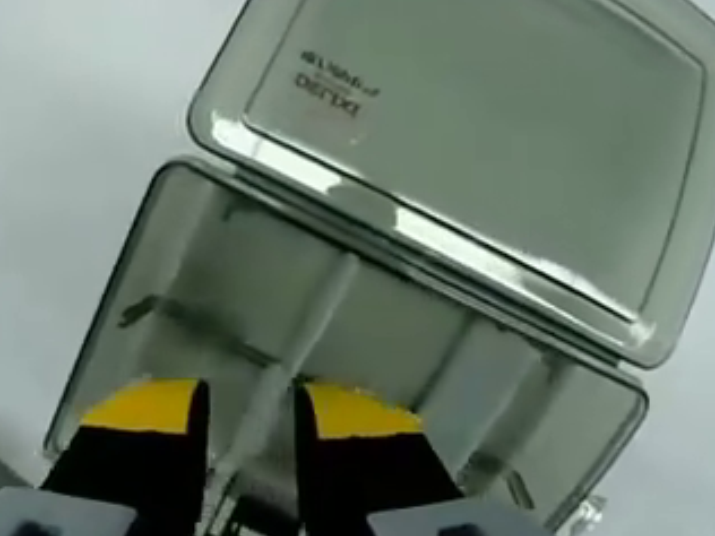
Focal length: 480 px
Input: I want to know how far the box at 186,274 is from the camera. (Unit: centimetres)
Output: About 16.3 cm from the camera.
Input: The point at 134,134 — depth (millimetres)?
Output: The camera is 155 mm from the point at 134,134.
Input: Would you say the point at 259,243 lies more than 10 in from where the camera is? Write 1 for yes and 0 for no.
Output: 0
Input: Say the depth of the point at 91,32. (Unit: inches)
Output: Looks like 5.8 in.
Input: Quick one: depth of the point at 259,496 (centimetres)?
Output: It's roughly 17.2 cm from the lens.
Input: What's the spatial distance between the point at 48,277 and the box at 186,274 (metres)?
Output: Looks like 0.063 m.
